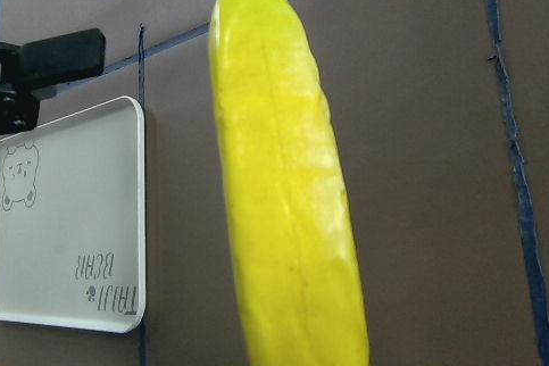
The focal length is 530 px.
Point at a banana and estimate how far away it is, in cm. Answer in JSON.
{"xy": [291, 239], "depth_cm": 13.1}
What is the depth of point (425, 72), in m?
0.400
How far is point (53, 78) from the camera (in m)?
0.300
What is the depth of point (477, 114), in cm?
37.1
